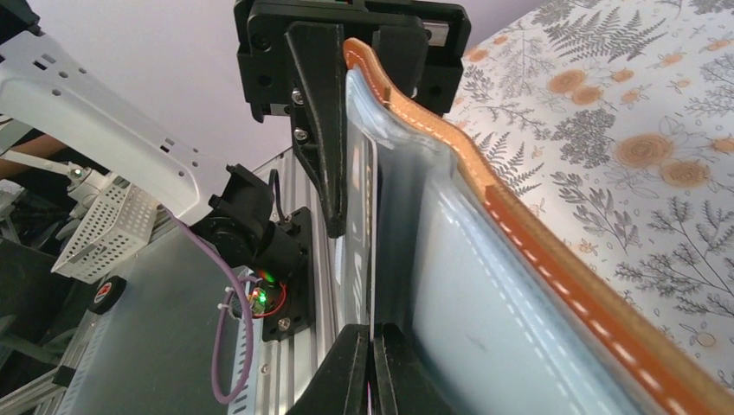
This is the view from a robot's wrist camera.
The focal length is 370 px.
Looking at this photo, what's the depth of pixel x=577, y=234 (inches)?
~12.5 inches
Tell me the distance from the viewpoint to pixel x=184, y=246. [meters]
~0.706 meters
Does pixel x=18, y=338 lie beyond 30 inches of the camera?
Yes
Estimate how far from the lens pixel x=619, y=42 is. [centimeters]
~43.3 centimeters
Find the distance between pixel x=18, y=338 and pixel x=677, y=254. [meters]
~1.989 meters
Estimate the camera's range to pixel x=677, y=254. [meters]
~0.267 meters
